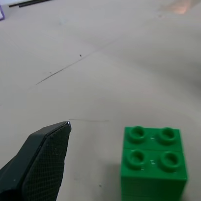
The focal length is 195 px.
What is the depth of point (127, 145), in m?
0.103
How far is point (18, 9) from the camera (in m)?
0.460
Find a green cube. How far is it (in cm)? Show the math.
Pixel: (152, 168)
Edges: (120, 167), (187, 171)
Size in pixels = sqrt((187 - 120)^2 + (171 - 167)^2) = 67 px
True size ≈ 3.1 cm
Depth = focal length * true size / size in pixels = 195 * 3.1 / 67 = 9.0 cm
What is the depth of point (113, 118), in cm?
16.8
